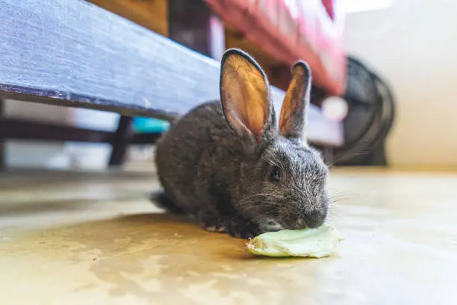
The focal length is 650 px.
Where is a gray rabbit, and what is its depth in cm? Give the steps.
Pixel: (245, 156)
Edge pixels: (243, 237), (246, 54)
Apparent size = sqrt((246 - 243)^2 + (237 - 54)^2) = 183 px
Actual size: about 18.0 cm
Depth = focal length * actual size / apparent size = 650 * 18.0 / 183 = 63.9 cm
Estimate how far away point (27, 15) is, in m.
0.63
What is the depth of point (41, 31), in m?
0.64
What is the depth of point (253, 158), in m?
0.64
